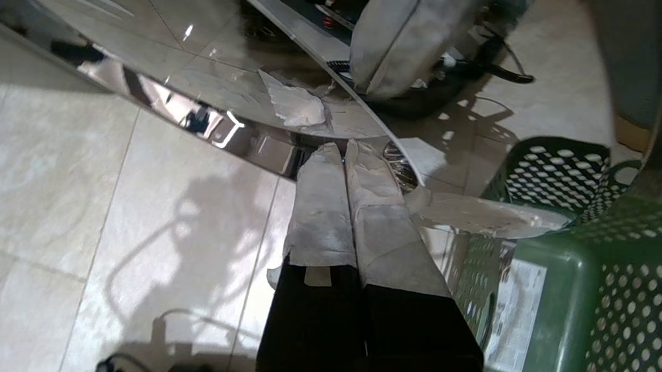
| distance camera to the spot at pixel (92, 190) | 87.7 cm |
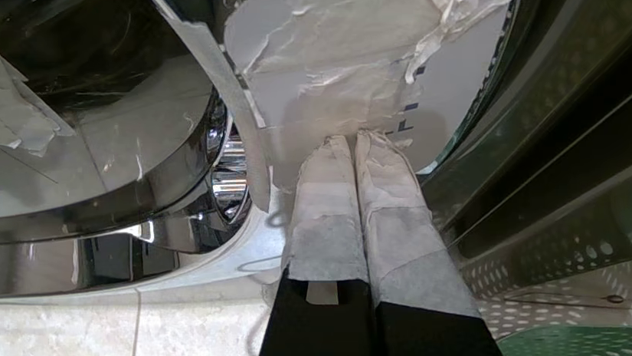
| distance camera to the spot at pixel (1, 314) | 68.7 cm |
